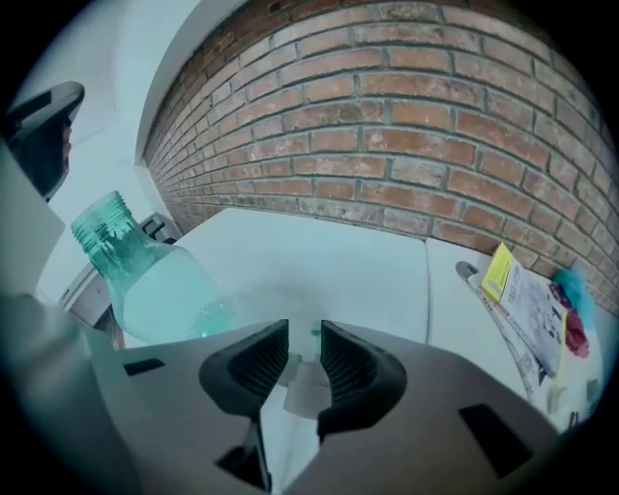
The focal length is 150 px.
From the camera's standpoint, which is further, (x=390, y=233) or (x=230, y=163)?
(x=230, y=163)

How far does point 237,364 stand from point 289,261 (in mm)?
266

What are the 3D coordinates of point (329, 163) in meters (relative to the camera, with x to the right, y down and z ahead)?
(0.056, -0.208, 0.315)

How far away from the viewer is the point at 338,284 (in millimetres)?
256

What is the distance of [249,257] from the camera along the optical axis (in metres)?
0.346

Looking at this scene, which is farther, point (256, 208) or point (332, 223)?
point (256, 208)

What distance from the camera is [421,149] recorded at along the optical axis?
199 mm

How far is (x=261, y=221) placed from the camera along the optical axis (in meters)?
0.476

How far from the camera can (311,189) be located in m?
0.382

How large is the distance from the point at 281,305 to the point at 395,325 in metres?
0.182

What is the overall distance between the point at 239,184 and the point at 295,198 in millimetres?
263

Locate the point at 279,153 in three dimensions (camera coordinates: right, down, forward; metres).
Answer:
(-0.074, -0.272, 0.357)

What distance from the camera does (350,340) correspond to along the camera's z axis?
0.075 meters

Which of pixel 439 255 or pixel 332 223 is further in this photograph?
pixel 332 223

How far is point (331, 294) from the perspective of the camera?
0.243m

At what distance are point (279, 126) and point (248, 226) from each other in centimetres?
31.5

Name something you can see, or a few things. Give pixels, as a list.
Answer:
- bottle (145,280)

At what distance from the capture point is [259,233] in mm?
424
